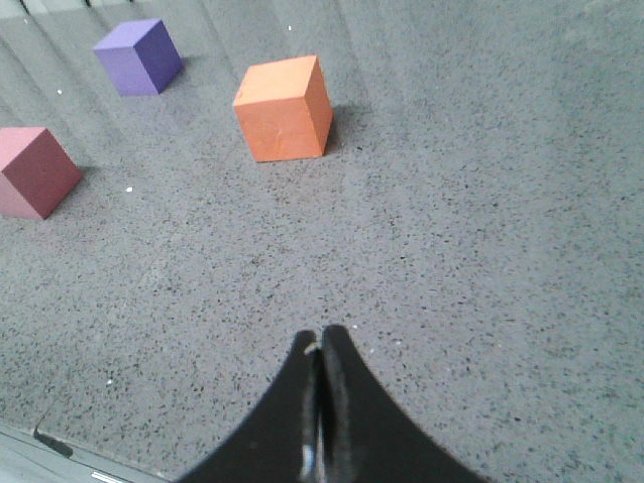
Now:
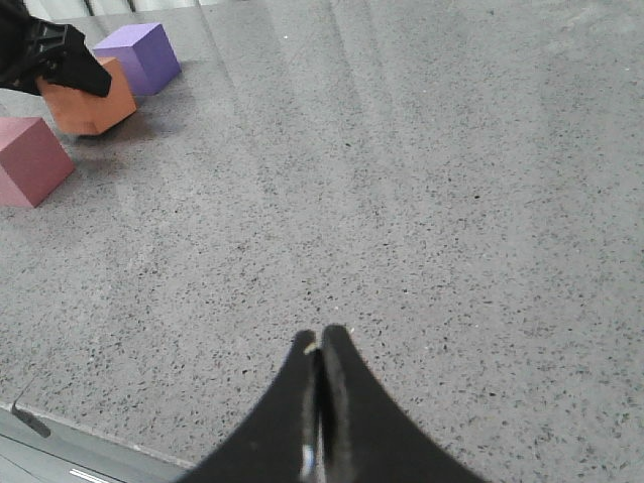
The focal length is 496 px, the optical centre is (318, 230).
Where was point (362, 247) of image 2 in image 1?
[379, 261]
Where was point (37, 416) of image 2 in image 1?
[59, 441]
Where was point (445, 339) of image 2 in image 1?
[467, 360]
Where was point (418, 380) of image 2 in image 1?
[441, 404]
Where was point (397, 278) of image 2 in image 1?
[415, 294]
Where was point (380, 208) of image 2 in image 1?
[395, 217]
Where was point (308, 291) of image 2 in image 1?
[325, 309]
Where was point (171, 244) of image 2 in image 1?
[184, 258]
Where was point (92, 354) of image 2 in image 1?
[111, 376]
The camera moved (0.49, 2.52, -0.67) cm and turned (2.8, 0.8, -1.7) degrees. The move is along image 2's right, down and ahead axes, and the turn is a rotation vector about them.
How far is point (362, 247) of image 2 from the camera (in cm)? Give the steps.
Match in image 1: (379, 261)
Lens distortion: small
Corrected for the turn = (379, 261) rotated by (-2.8, -0.8, 1.7) degrees = (371, 287)
Parallax in y = 287 − 247 = 40 px
Pixels from centre = 287 − 230 = 57 px
Depth = (focal length × move down − pixels from centre × move ahead) / parallax = (496 × 2.52 − 57 × (-0.67)) / 40 = (1249.92 − (-38.19)) / 40 = 1288.11 / 40 = 32.2 cm
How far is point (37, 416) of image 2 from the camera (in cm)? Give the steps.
Match in image 1: (59, 441)
Lens distortion: small
Corrected for the turn = (59, 441) rotated by (-2.8, -0.8, 1.7) degrees = (38, 464)
Parallax in y = 464 − 416 = 48 px
Pixels from centre = 464 − 230 = 234 px
Depth = (focal length × move down − pixels from centre × move ahead) / parallax = (496 × 2.52 − 234 × (-0.67)) / 48 = (1249.92 − (-156.78)) / 48 = 1406.7 / 48 = 29.3 cm
